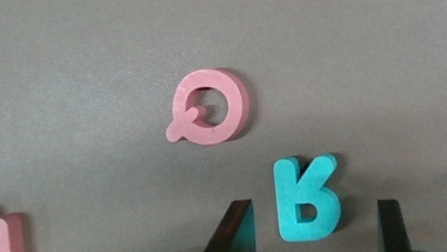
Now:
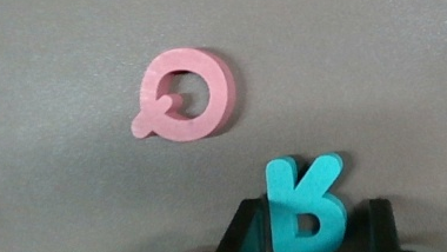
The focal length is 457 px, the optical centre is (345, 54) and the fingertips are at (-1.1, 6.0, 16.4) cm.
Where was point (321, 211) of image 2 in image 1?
[318, 202]
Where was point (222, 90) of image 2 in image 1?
[238, 102]
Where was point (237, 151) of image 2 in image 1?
[250, 152]
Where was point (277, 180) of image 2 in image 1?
[282, 176]
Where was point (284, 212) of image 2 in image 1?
[288, 202]
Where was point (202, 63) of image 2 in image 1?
[222, 81]
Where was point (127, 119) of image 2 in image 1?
[162, 126]
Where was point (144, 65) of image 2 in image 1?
[175, 82]
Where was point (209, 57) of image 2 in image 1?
[228, 76]
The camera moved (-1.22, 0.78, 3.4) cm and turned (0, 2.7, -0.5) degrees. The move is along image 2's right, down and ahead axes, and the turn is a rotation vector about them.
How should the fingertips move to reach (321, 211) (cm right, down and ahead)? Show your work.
Match in image 1: (318, 202)
Lens distortion: small
Without the rotation = (318, 202) rotated by (0, -2.7, 0.5) degrees = (295, 202)
Shift in x = 295 − 321 = -26 px
Pixels from centre = 295 − 345 = -50 px
Depth = (focal length × move right − pixels from centre × move ahead) / shift = (457 × (-1.22) − (-50) × 3.4) / (-26) = (-557.54 − (-170)) / (-26) = -387.54 / (-26) = 14.9 cm
Right of the camera = (x − centre x) × depth / focal length = (321 − 345) × 14.9 / 457 = -0.8 cm
Down from the camera = (y − centre y) × depth / focal length = (211 − 54) × 14.9 / 457 = 5.1 cm
Offset = (right, down, depth) − fingertips = (-0.8, 5.1, 14.9) − (-1.1, 6.0, 16.4) = (0.3, -0.9, -1.5) cm
Between the fingers? maybe
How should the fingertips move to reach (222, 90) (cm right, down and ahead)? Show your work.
Match in image 1: (238, 102)
Lens distortion: small
Without the rotation = (238, 102) rotated by (0, -2.7, 0.5) degrees = (215, 102)
Shift in y = 102 − 90 = 12 px
Pixels from centre = 102 − 54 = 48 px
Depth = (focal length × move down − pixels from centre × move ahead) / shift = (457 × 0.78 − 48 × 3.4) / 12 = (356.46 − 163.2) / 12 = 193.26 / 12 = 16.1 cm
Right of the camera = (x − centre x) × depth / focal length = (222 − 345) × 16.1 / 457 = -4.3 cm
Down from the camera = (y − centre y) × depth / focal length = (90 − 54) × 16.1 / 457 = 1.3 cm
Offset = (right, down, depth) − fingertips = (-4.3, 1.3, 16.1) − (-1.1, 6.0, 16.4) = (-3.2, -4.7, -0.3) cm
Between the fingers? no
